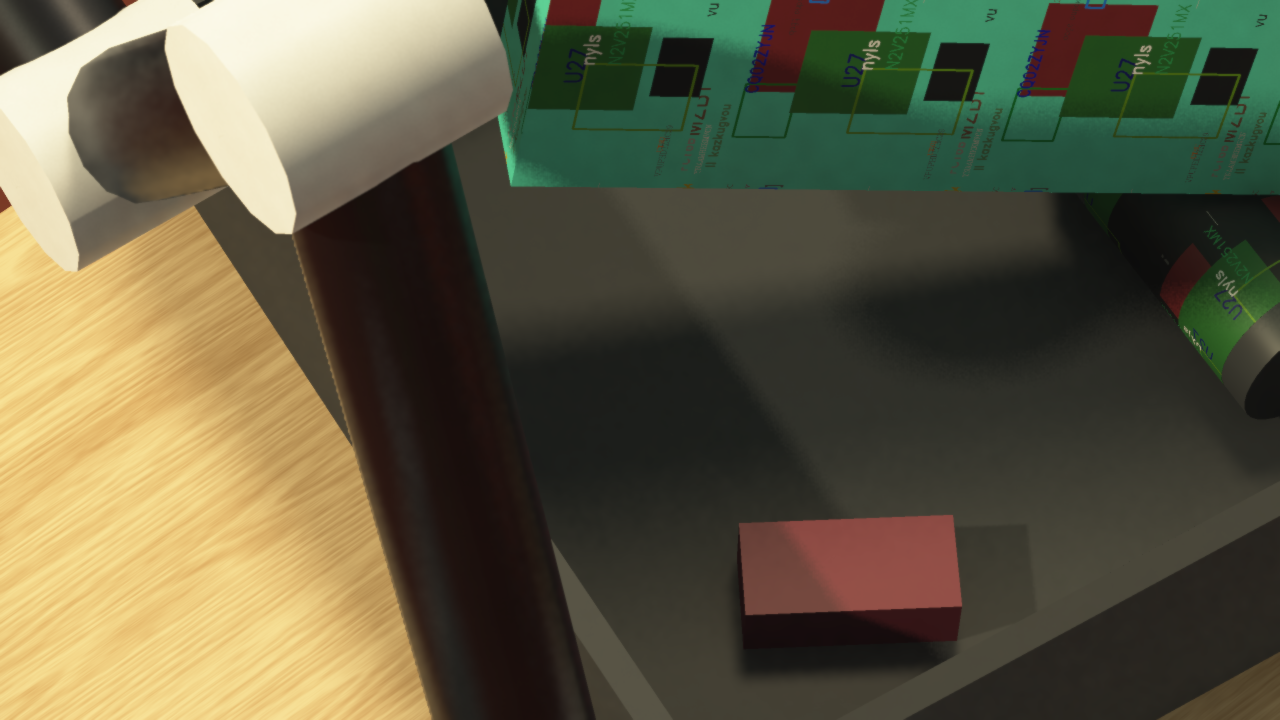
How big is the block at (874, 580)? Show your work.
True size ≈ 8.1 cm
Edges: (739, 586), (958, 577)
Apparent size = √((958 - 739)² + (586 - 577)²) = 219 px
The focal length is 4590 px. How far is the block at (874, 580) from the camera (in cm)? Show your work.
Distance = focal length · true size / apparent size = 4590 · 8.1 / 219 = 169.8 cm
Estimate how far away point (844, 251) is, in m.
1.807
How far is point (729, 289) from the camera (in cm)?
179.7
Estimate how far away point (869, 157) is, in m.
1.690
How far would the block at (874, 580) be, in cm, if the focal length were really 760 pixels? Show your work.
Distance = focal length · true size / apparent size = 760 · 8.1 / 219 = 28.1 cm
